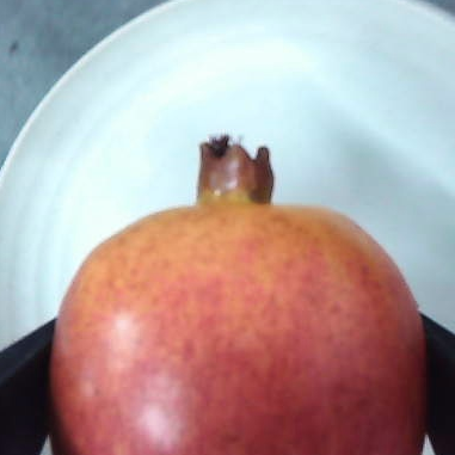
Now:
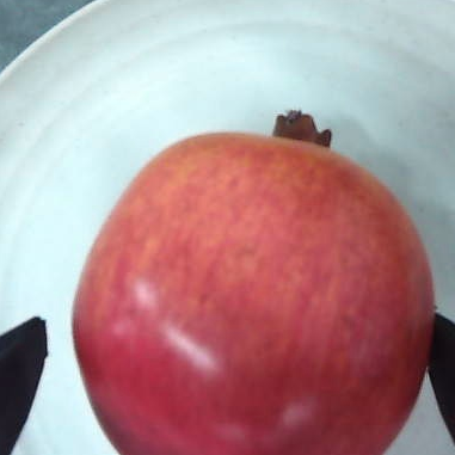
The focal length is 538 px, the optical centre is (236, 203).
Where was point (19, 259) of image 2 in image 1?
[74, 231]
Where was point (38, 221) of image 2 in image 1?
[89, 200]
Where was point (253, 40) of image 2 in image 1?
[263, 47]
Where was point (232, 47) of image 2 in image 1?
[245, 54]
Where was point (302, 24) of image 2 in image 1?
[303, 33]
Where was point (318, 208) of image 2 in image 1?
moved
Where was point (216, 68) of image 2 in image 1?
[233, 72]
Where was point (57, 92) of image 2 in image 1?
[104, 94]
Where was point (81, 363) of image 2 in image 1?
moved
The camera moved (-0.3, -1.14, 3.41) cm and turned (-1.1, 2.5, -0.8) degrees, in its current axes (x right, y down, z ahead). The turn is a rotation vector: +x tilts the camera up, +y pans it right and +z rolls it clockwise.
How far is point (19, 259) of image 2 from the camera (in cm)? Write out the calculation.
In image 1: (74, 231)
Lens distortion: small
Corrected for the turn = (74, 231) rotated by (1.1, -2.5, 0.8) degrees = (48, 219)
Shift in y = 219 - 259 = -40 px
Pixels from centre = 219 - 203 = 16 px
Depth = (focal length * move down - pixels from centre * move ahead) / shift = (538 * (-1.14) - 16 * 3.41) / (-40) = (-613.32 - 54.56) / (-40) = -667.88 / (-40) = 16.7 cm
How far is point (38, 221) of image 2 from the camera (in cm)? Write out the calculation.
In image 1: (89, 200)
Lens distortion: small
Corrected for the turn = (89, 200) rotated by (1.1, -2.5, 0.8) degrees = (64, 187)
Shift in y = 187 - 221 = -34 px
Pixels from centre = 187 - 203 = -16 px
Depth = (focal length * move down - pixels from centre * move ahead) / shift = (538 * (-1.14) - (-16) * 3.41) / (-34) = (-613.32 - (-54.56)) / (-34) = -558.76 / (-34) = 16.4 cm
